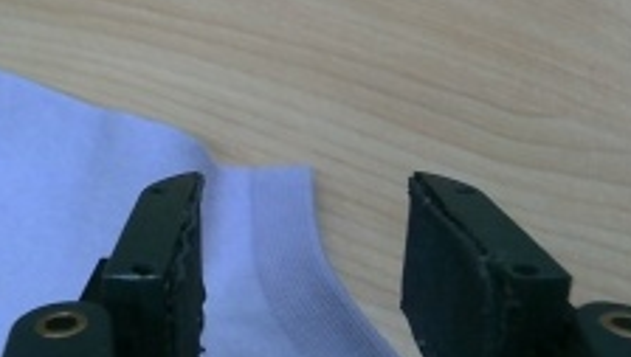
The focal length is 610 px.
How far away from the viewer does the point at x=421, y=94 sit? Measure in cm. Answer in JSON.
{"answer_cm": 18.8}
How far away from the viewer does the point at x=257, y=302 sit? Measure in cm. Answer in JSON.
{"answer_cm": 14.5}
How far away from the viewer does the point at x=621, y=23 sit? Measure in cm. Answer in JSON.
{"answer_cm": 20.5}
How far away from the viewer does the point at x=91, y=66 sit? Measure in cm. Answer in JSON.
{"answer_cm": 19.2}
